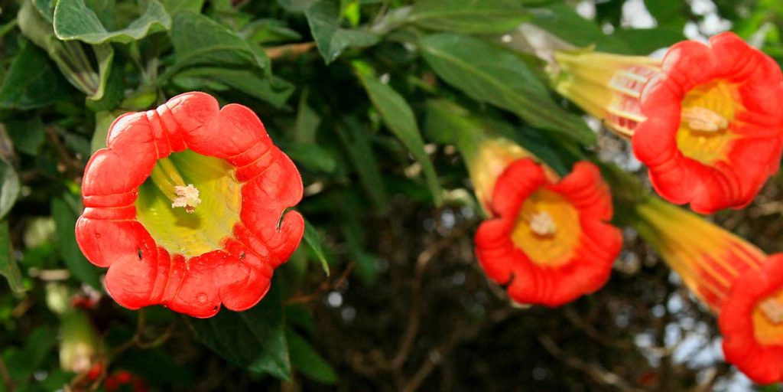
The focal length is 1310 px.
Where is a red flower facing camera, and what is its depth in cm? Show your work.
Position in the image: (190, 207)
Edge pixels: (79, 246), (295, 169)
Apparent size = √((295 − 79)² + (246 − 169)²) = 229 px
Real size ≈ 5.4 cm
Distance from the camera = focal length × real size ÷ apparent size = 1310 × 5.4 ÷ 229 = 30.9 cm
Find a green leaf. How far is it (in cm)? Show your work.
Position in the image: (501, 83)
Edge pixels: (424, 38), (593, 138)
Apparent size = √((593 − 424)² + (138 − 38)²) = 196 px
Real size ≈ 5.9 cm
Distance from the camera = focal length × real size ÷ apparent size = 1310 × 5.9 ÷ 196 = 39.4 cm
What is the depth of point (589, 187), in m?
0.400
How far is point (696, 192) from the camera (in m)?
0.358
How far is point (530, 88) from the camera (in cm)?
38.9
